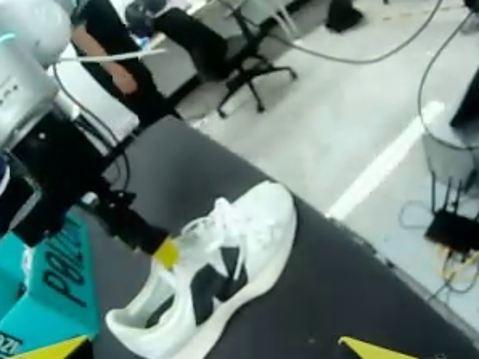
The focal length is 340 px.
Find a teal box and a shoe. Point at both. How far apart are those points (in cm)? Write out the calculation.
Teal box: at (39, 308), depth ≈ 48.5 cm
Shoe: at (235, 251), depth ≈ 39.8 cm
Offset across the image ≈ 33.0 cm
Depth offset = 48.5 - 39.8 = 8.7 cm
Straight-line distance = sqrt(offset across the image^2 + depth offset^2) = sqrt(33.0^2 + 8.7^2) = 34.1 cm
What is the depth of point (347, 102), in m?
1.825
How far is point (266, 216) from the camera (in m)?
0.413
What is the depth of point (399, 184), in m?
1.279
